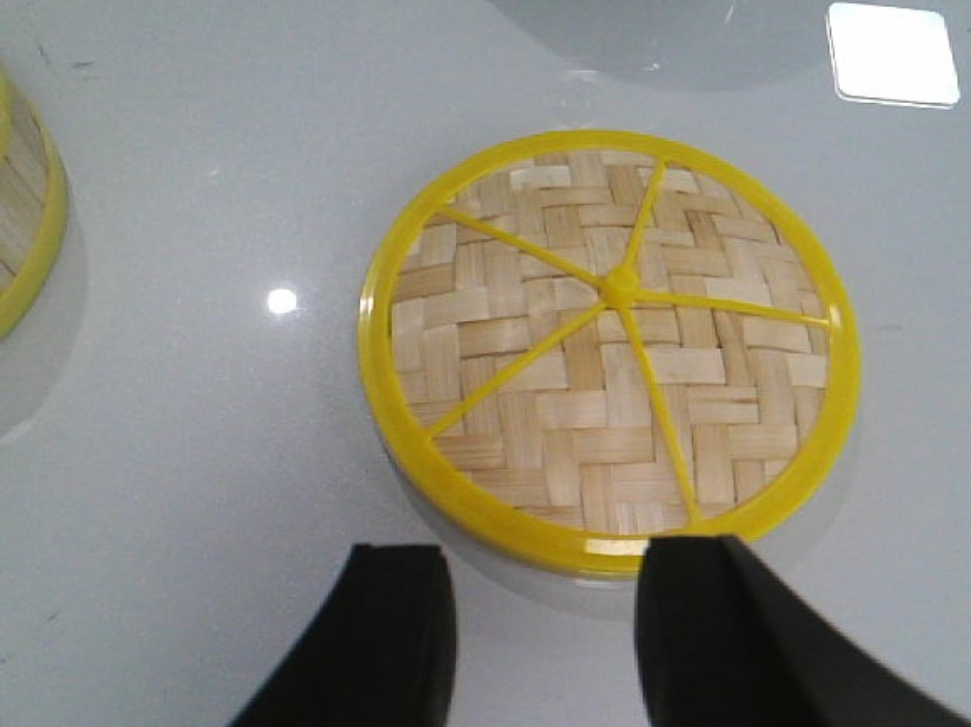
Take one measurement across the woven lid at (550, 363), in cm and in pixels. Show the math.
True size ≈ 21.9 cm
Endpoints: (376, 416), (836, 277)
Apparent size = sqrt((836 - 376)^2 + (416 - 277)^2) = 481 px
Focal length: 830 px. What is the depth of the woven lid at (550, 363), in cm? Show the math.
Depth = focal length * true size / apparent size = 830 * 21.9 / 481 = 37.8 cm
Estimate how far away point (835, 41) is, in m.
0.484
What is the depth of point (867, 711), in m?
0.073
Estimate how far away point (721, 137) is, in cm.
44.7
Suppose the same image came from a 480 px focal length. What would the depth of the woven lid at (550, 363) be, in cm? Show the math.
Depth = focal length * true size / apparent size = 480 * 21.9 / 481 = 21.9 cm
